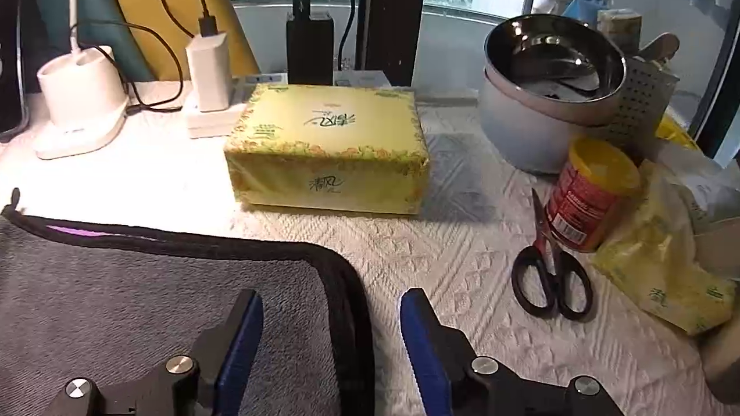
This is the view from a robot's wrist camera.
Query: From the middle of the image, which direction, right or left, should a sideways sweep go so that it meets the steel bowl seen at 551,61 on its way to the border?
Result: right
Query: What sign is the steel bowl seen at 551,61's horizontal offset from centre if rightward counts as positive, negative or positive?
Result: positive
